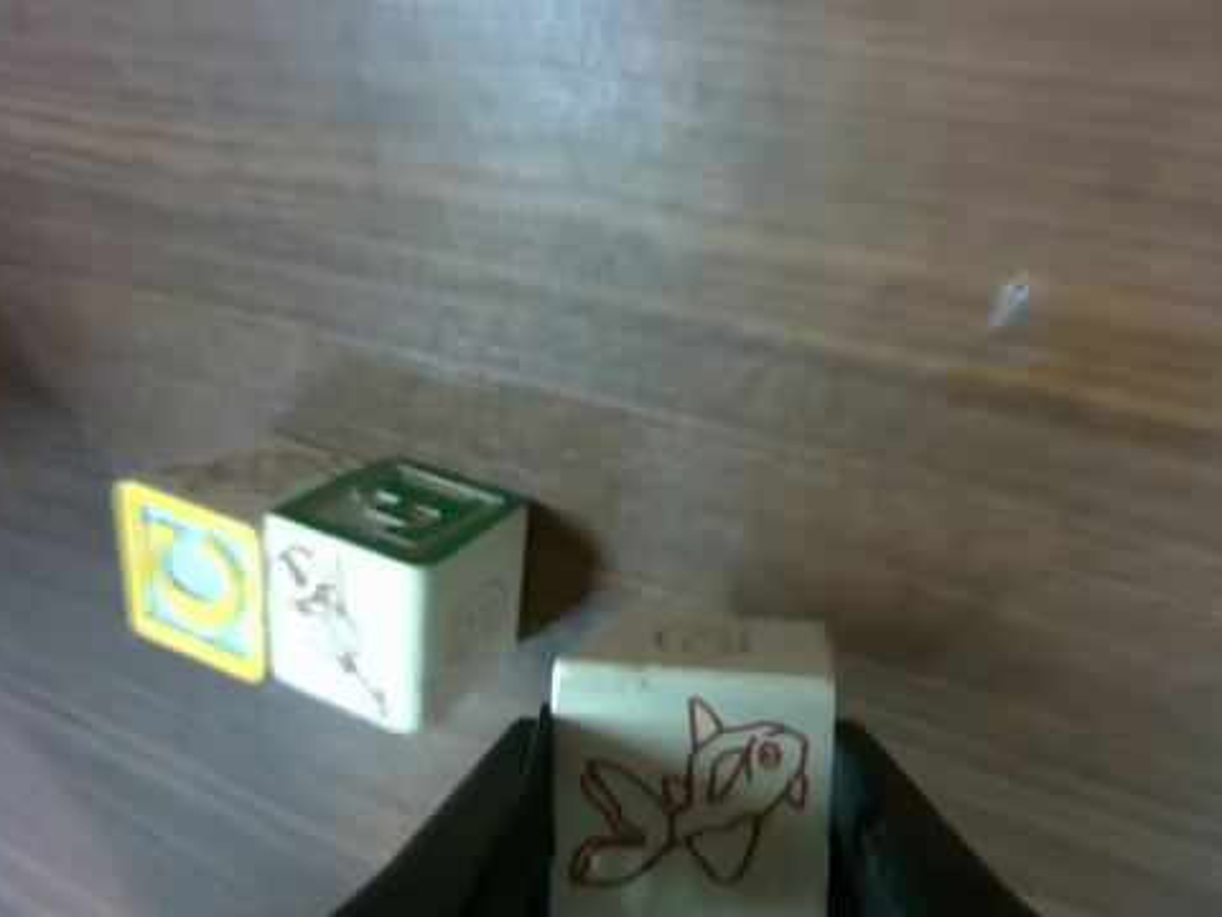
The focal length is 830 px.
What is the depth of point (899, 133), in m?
0.104
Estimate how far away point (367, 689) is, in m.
0.126
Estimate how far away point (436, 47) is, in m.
0.123
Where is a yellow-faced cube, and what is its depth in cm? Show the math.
Pixel: (189, 508)
Opposite edges: (163, 646), (244, 446)
Size in pixels = √((244 − 163)² + (646 − 446)²) = 216 px
True size ≈ 3.6 cm
Depth = focal length × true size ÷ size in pixels = 830 × 3.6 ÷ 216 = 13.8 cm
